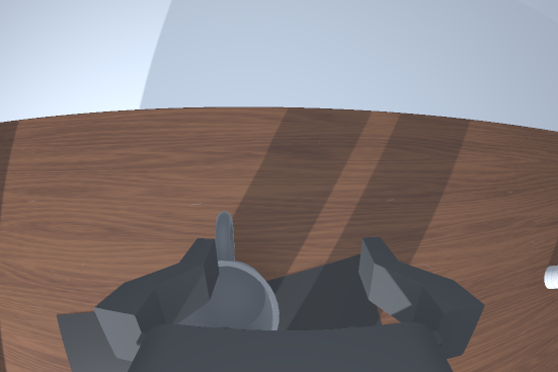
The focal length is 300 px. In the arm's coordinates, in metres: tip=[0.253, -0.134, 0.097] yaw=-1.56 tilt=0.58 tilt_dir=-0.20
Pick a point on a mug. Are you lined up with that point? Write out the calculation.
Mug: pixel (236, 291)
Going straight down, the gripper lands at: (269, 259)
Offset right in the picture ~ -0.030 m
Offset up in the picture ~ -0.029 m
Picture right, in the arm's axes = (cos(yaw), sin(yaw)) = (cos(-1.56), sin(-1.56)) = (0.011, -1.000)
Picture up, in the arm's axes = (-sin(yaw), cos(yaw)) = (1.000, 0.011)
Move = offset right * picture right + offset up * picture up = -0.030 * (0.011, -1.000) + (-0.029) * (1.000, 0.011) = (-0.029, 0.030) m
Target = tip + move = (0.253, -0.134) + (-0.029, 0.030) = (0.224, -0.104) m
Distance to move = sqrt((-0.029)**2 + 0.030**2) = 0.042 m
Lined up (within 0.02 m)? 0.042 >= 0.02, so no
